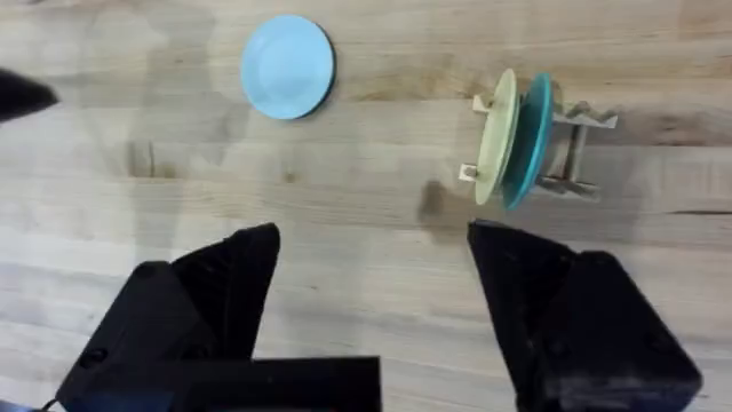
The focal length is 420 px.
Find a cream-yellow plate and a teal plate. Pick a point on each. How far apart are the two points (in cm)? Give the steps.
Cream-yellow plate: pixel (500, 136), depth ≈ 31.5 cm
Teal plate: pixel (532, 141), depth ≈ 30.1 cm
Gap in the image plane ≈ 2.0 cm
Depth gap = 31.5 - 30.1 = 1.4 cm
Distance = sqrt(gap in the image plane^2 + depth gap^2) = sqrt(2.0^2 + 1.4^2) = 2.4 cm
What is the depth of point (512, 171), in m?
0.329
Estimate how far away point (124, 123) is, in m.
0.552
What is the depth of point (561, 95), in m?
0.393
